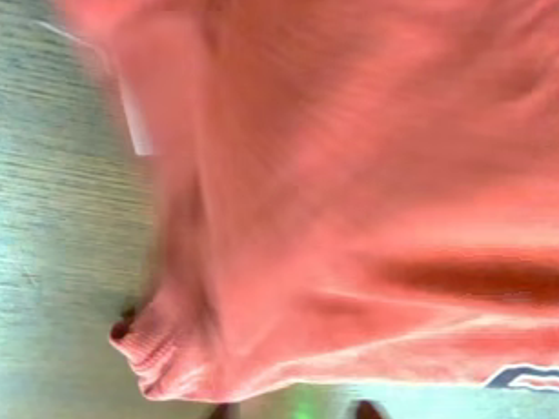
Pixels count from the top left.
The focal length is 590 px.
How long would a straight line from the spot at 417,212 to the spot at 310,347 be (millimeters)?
69

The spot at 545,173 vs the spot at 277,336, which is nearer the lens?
spot at 545,173

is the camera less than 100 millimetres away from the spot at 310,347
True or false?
False

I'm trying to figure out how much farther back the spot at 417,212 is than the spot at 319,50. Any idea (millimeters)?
26

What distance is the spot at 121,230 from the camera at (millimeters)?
184

